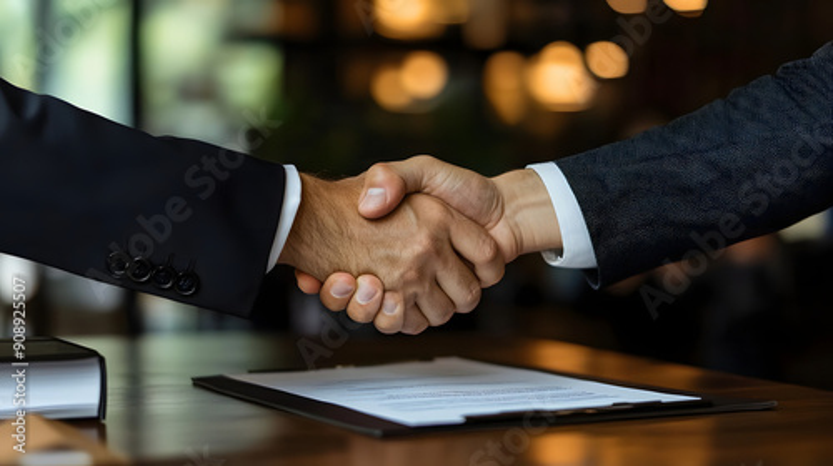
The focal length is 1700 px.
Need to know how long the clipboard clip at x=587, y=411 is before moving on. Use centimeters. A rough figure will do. I'd say 16 centimetres.
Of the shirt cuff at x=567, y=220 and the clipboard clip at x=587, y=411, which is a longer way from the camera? The shirt cuff is more distant.
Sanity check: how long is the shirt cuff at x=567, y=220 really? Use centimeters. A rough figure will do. 9 centimetres end to end.
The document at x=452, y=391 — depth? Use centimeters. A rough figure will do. Approximately 120 centimetres.
